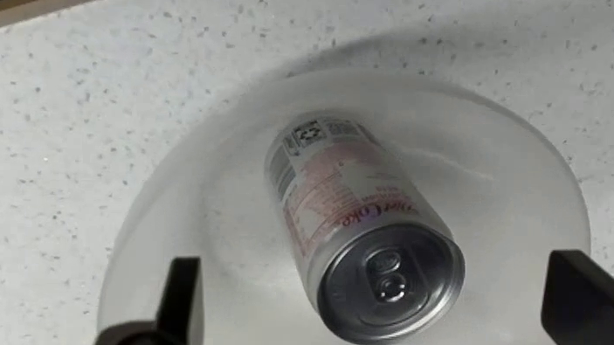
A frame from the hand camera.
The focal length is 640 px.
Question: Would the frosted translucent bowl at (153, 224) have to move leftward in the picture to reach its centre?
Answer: No.

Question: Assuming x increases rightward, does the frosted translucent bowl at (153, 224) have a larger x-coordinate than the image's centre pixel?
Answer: No.

